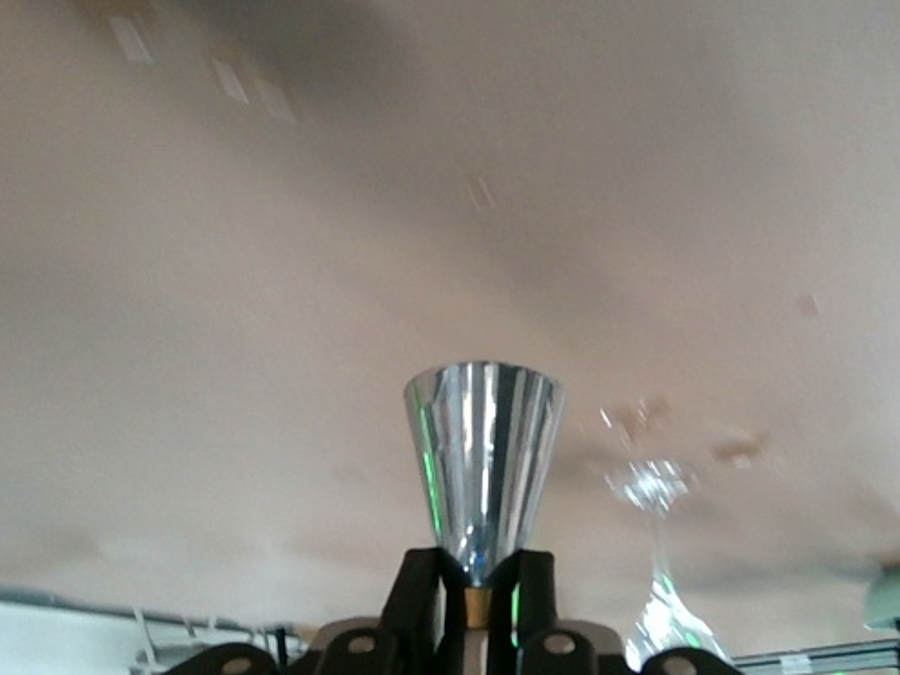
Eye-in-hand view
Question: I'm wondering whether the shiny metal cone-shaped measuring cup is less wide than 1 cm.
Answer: no

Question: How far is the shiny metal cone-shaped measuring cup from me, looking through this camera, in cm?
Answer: 15.4 cm

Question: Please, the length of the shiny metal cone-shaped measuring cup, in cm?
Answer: 4.2 cm

